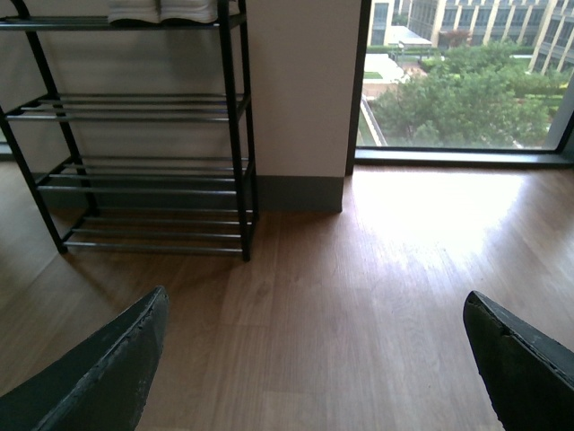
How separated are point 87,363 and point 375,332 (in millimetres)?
693

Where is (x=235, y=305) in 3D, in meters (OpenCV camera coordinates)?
(-0.110, 0.182, 0.759)

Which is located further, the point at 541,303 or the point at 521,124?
the point at 521,124

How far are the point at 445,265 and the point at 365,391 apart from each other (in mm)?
407

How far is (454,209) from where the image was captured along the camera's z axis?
3.531 feet

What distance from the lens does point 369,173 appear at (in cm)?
126.6

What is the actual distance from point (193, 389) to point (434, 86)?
1.197 metres

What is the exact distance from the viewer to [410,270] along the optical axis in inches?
33.44

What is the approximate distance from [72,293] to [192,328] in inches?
11.97

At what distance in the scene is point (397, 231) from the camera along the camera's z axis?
98.9 cm

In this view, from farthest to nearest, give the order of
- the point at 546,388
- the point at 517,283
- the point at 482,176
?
the point at 482,176 > the point at 517,283 > the point at 546,388

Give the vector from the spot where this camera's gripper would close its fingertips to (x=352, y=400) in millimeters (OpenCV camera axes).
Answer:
(101, 276, 488)

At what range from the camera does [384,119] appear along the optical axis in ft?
4.254

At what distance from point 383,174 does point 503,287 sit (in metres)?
0.576

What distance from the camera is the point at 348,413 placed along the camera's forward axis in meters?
0.571

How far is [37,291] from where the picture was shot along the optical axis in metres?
0.795

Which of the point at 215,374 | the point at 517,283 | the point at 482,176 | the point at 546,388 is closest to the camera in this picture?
the point at 546,388

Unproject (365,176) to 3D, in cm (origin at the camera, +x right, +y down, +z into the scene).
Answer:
(27.3, -15.1, 124.7)

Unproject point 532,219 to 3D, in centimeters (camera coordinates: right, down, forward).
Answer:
(71.5, -0.1, 103.2)

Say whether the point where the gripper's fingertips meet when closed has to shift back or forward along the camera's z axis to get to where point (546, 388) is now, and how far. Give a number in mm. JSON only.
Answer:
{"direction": "back", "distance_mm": 29}

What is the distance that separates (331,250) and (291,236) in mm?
115

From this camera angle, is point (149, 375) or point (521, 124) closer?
point (149, 375)

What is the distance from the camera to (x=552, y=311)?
0.744m

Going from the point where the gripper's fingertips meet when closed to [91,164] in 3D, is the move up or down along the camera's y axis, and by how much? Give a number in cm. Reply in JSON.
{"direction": "up", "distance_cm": 17.4}

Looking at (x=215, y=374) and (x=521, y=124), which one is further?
(x=521, y=124)

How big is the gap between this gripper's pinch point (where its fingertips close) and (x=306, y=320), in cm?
65.4

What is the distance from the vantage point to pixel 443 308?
2.470 feet
